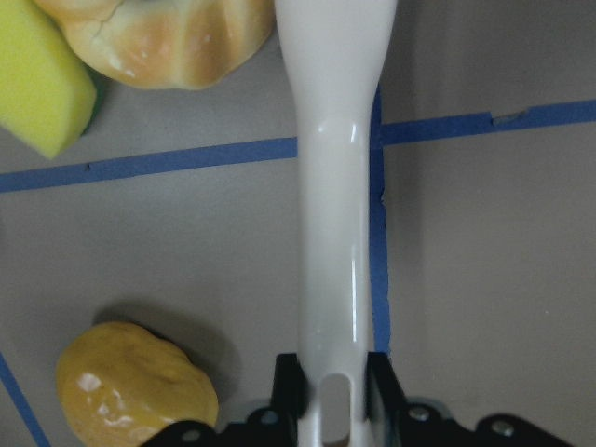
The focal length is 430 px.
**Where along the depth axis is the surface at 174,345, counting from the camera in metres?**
0.254 m

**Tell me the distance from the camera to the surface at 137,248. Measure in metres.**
0.231 m

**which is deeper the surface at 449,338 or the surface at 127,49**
The surface at 449,338

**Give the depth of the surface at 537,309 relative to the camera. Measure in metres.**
0.240 m

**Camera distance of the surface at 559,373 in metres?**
0.260 m

